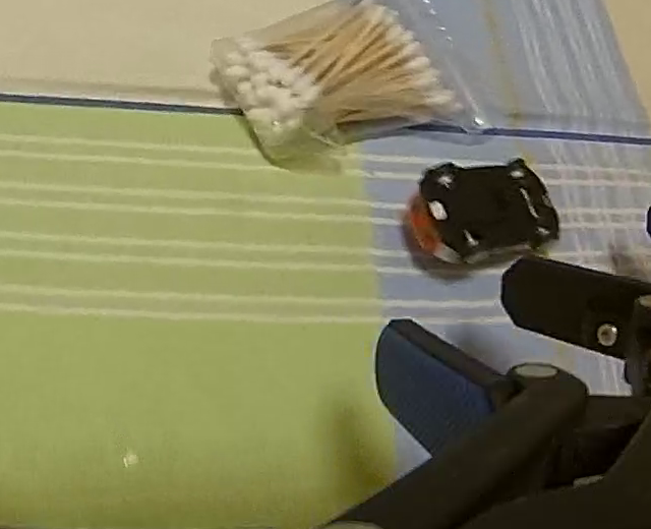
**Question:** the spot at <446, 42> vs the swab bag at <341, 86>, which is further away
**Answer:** spot at <446, 42>

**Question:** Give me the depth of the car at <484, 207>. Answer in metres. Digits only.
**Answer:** 0.253

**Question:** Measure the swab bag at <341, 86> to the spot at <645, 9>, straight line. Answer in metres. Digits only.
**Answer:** 0.209

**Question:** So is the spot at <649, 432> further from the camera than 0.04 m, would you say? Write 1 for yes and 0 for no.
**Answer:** 1

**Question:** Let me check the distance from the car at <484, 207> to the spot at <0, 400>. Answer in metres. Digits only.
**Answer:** 0.164

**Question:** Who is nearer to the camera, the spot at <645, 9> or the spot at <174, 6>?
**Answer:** spot at <174, 6>

